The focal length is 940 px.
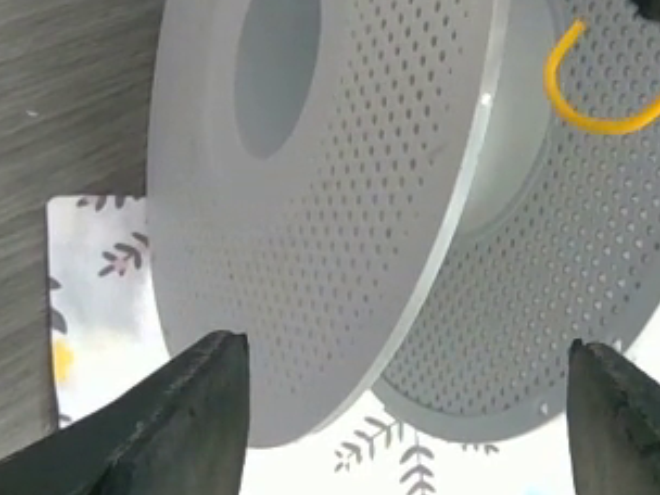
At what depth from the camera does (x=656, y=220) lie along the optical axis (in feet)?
0.676

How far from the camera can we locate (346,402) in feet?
0.628

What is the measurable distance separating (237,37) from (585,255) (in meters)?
0.114

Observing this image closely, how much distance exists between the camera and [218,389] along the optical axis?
0.418 feet

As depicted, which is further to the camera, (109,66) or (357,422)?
(357,422)

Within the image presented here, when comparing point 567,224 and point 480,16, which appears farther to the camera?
point 567,224

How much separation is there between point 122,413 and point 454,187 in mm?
75

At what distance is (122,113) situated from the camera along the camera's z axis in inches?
12.96

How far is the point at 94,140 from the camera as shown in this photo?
323mm

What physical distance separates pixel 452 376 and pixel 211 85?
109mm

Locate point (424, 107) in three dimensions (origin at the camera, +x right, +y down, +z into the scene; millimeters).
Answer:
(18, -26, 173)

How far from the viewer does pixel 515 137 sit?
0.797ft

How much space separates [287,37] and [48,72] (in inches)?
4.26

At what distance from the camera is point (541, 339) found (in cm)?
23.3

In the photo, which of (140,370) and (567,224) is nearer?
(567,224)

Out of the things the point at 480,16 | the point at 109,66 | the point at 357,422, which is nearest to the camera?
the point at 480,16

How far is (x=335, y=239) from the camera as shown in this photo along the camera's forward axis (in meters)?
0.200

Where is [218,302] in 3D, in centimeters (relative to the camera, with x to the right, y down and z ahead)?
(-2.9, 1.5, 25.4)

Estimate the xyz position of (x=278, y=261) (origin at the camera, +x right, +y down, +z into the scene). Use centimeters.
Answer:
(-1.1, 0.3, 22.3)

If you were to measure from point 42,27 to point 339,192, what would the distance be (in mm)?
165

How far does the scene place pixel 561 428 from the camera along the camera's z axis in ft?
1.302

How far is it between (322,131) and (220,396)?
0.314 ft

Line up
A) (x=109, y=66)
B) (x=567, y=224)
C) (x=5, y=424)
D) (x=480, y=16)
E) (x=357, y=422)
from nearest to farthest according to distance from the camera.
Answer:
1. (x=480, y=16)
2. (x=567, y=224)
3. (x=5, y=424)
4. (x=109, y=66)
5. (x=357, y=422)
